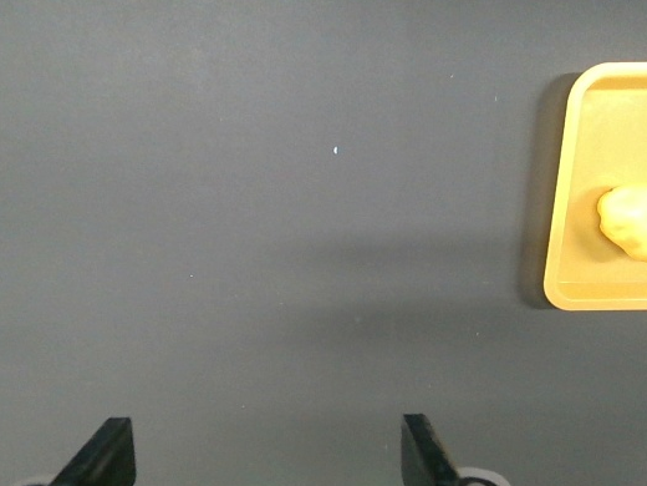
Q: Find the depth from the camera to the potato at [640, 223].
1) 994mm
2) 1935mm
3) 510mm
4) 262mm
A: 3) 510mm
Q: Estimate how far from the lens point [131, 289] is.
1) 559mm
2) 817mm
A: 1) 559mm
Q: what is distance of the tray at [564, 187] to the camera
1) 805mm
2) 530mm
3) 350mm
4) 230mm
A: 2) 530mm
